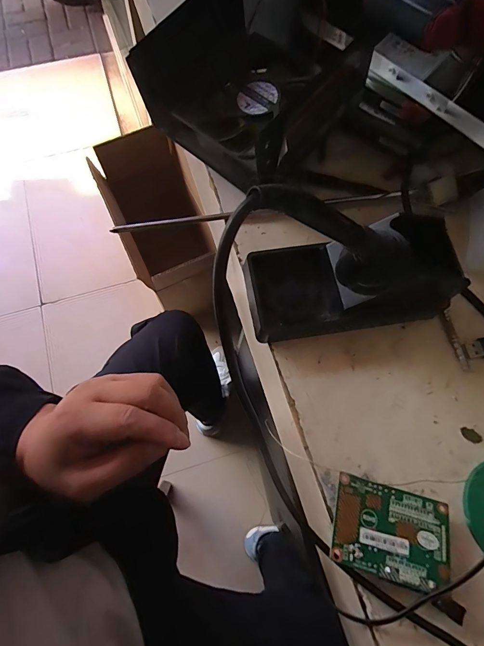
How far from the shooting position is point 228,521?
0.94 metres

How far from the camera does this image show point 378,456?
26.7 centimetres

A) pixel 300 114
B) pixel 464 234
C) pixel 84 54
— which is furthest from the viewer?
pixel 84 54

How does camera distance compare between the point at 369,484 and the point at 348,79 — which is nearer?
the point at 369,484

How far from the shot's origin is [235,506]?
95.2cm

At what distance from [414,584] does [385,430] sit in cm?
9.0

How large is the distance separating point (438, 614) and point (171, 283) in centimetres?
69.1

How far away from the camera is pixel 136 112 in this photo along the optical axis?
1436mm

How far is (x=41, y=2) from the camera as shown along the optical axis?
1365mm

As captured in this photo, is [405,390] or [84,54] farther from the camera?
[84,54]

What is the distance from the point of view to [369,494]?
25.1 cm

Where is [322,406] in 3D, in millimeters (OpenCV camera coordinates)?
(60, 62, 275)

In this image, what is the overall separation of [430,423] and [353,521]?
9.4 centimetres

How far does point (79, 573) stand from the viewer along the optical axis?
12.35 inches

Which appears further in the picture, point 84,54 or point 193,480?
point 84,54

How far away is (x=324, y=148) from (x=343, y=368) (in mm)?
209

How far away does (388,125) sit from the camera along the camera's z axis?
0.33m

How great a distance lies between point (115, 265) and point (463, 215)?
1264mm

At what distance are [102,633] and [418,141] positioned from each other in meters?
0.52

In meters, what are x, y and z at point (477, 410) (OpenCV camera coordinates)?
(0.176, 0.065, 0.282)

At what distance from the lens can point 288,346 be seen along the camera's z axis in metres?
0.29

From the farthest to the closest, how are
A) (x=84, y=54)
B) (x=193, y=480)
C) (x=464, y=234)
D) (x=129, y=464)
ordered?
(x=84, y=54) → (x=193, y=480) → (x=464, y=234) → (x=129, y=464)

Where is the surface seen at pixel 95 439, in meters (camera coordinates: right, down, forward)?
(-0.094, 0.074, 0.223)
